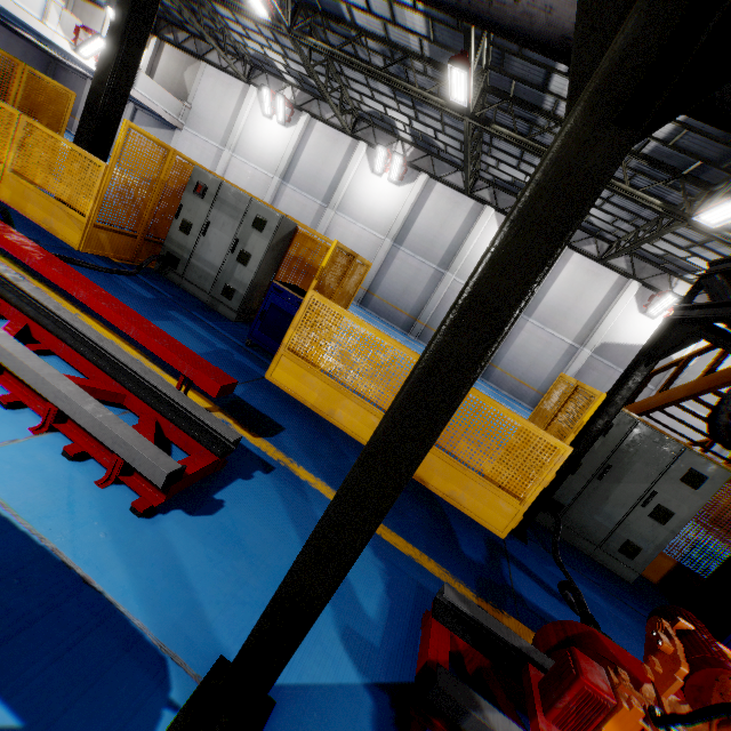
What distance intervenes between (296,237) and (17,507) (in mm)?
6196

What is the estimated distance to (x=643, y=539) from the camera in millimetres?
5539

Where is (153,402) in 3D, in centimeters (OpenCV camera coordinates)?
(-178, 31, 306)

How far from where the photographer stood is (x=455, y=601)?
2676 mm

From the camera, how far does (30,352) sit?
8.87 feet

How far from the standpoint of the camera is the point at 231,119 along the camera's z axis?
22.7 meters

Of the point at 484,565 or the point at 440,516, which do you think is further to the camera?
the point at 440,516

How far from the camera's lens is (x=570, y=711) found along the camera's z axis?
2.12m

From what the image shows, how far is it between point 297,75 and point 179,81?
9.22 m

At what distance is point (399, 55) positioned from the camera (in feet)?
43.3

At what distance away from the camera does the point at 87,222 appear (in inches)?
238

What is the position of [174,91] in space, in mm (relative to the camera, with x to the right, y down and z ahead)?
(-12415, -17752, 23719)

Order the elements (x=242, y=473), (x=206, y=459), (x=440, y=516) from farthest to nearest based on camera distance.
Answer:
(x=440, y=516), (x=242, y=473), (x=206, y=459)

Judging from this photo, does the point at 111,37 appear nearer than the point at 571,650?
No

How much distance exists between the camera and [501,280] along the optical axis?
1126 millimetres

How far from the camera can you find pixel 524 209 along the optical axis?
42.9 inches

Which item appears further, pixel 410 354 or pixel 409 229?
pixel 409 229

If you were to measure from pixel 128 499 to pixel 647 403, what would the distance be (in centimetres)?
832

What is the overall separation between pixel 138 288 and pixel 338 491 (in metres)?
6.21

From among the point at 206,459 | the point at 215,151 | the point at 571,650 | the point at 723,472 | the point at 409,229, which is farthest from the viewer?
the point at 215,151

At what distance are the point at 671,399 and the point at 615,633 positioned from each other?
4167 mm

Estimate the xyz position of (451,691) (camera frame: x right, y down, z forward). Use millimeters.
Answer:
(476, 1798, 2016)

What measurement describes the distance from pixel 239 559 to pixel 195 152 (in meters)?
27.7
